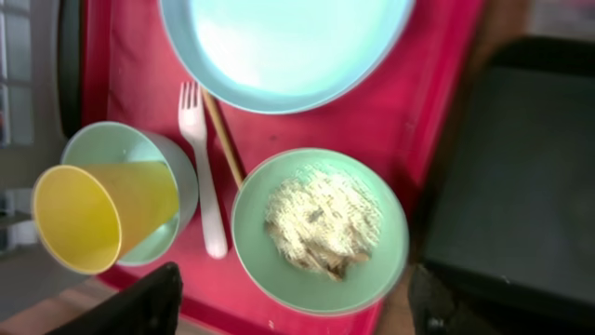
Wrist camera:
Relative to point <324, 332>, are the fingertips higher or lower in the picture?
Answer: In the picture, the fingertips appear higher than point <324, 332>.
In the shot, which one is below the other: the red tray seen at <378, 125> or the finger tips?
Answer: In the shot, the finger tips are below the red tray seen at <378, 125>.
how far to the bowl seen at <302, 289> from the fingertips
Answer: About 0.145 m straight-line.
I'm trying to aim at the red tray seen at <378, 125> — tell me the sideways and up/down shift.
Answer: Move the gripper 0.062 m right and 0.006 m up.
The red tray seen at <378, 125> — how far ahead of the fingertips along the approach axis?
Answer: That'd be 0.146 m.
